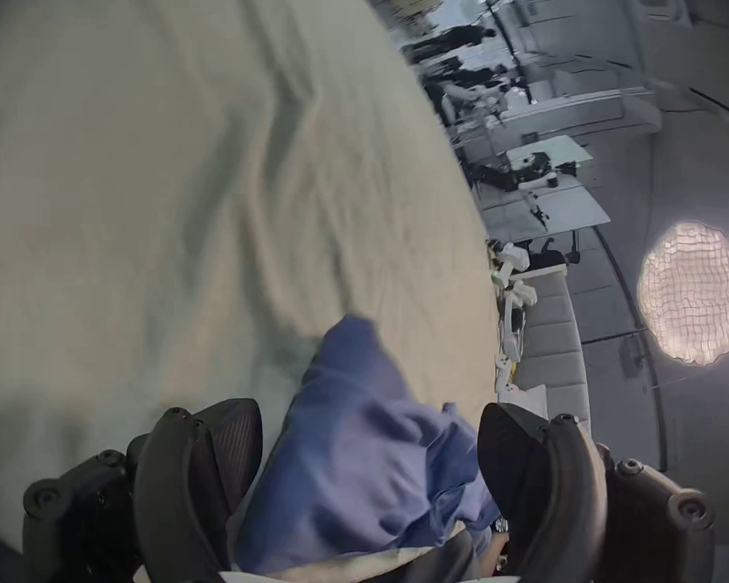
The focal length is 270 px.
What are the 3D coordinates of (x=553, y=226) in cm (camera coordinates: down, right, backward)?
(-71.0, 208.3, -248.0)

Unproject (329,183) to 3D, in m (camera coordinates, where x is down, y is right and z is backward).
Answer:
(-0.084, -0.028, -0.202)

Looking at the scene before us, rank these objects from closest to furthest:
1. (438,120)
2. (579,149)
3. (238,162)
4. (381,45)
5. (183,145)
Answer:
(183,145) < (238,162) < (381,45) < (438,120) < (579,149)

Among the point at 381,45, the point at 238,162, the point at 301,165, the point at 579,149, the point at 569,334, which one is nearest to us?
the point at 238,162

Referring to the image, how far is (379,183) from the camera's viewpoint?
28.2 centimetres

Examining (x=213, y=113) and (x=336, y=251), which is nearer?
(x=213, y=113)

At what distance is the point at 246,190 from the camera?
13.5cm

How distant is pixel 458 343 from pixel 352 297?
0.951 feet

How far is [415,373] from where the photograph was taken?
0.886 ft

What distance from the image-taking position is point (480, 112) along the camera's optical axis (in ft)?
10.46

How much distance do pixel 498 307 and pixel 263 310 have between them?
1072 millimetres

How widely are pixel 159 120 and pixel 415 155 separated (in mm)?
420

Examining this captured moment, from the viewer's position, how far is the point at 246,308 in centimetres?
12.5

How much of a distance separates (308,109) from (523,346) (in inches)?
50.07

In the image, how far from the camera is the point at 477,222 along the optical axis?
98.9cm

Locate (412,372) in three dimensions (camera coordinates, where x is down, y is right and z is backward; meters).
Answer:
(0.082, 0.048, -0.264)

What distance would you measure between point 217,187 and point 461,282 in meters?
0.48

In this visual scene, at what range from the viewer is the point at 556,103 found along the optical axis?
3929mm

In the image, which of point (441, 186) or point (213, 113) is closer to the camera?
point (213, 113)

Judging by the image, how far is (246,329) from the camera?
0.12 metres

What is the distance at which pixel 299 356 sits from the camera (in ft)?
0.48

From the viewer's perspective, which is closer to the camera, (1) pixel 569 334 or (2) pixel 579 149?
(1) pixel 569 334

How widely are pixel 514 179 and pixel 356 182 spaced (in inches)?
112.98
